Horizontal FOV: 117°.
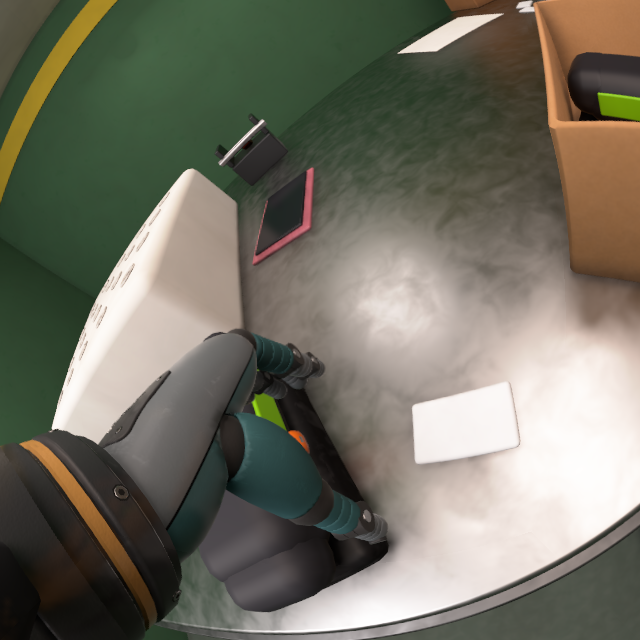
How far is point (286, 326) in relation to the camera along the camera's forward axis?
651mm

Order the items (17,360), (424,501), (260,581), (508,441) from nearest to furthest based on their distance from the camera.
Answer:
(260,581) < (508,441) < (424,501) < (17,360)

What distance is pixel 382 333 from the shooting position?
48.1 centimetres

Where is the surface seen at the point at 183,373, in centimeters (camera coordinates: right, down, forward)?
(-4.7, 1.8, 9.9)

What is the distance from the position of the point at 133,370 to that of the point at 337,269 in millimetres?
550

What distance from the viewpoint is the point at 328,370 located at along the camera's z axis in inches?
20.37

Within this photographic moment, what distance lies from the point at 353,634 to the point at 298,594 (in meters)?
0.220

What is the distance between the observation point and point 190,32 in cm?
131.7

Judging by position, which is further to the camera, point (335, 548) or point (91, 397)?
point (91, 397)

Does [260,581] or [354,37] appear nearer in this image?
[260,581]

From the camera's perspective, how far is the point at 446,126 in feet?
2.054

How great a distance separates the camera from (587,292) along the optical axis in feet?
0.947

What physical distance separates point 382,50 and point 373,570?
270.8cm

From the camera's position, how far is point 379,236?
594 mm

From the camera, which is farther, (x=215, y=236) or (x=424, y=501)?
(x=215, y=236)

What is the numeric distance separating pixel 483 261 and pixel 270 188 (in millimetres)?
967

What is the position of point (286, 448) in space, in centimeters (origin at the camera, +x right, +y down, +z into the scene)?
(-1.1, 4.3, 9.7)

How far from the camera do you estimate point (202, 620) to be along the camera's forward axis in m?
0.391

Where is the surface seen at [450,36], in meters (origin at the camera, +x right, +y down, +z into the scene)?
(0.585, -1.270, 0.903)

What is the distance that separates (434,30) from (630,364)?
1887 millimetres

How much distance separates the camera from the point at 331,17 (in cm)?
144.5

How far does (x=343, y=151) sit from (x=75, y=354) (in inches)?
49.99

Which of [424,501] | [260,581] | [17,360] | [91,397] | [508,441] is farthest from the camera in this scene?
[17,360]
